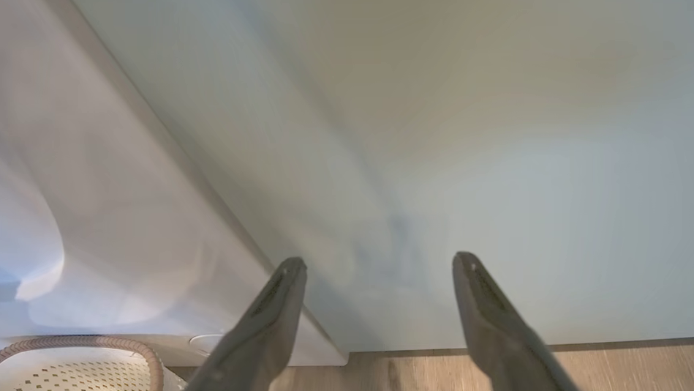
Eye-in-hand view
Input: The point at (x=138, y=9) is how far from the camera (centimeters)?
Output: 13.5 cm
Input: Give me the range from the camera to the point at (x=265, y=357). I need it in centimeters.
Output: 7.4 cm
Input: For this image, determine the depth of the point at (x=63, y=94). I need it in centimeters.
Output: 16.7 cm
Input: Check whether the point at (x=342, y=163) lies at a greater depth than the point at (x=554, y=321). Reply YES or NO.
Output: NO
Input: What's the depth of the point at (x=542, y=297) in this frame (centimeters)?
Output: 25.7 cm
Input: Compute the depth of the point at (x=371, y=223) in camera coordinates. I need it in centimeters.
Output: 21.2 cm
Input: Give an estimate of the distance between the point at (x=63, y=94) and the point at (x=342, y=163). I need it in centimeters.
Output: 12.7 cm
